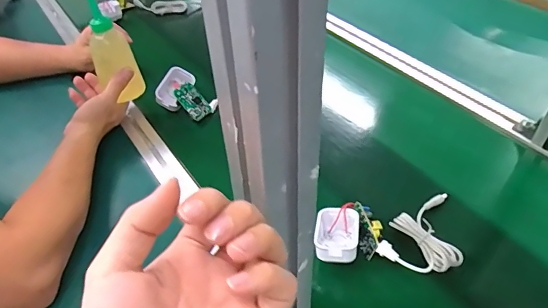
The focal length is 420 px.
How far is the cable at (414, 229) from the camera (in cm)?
46.5
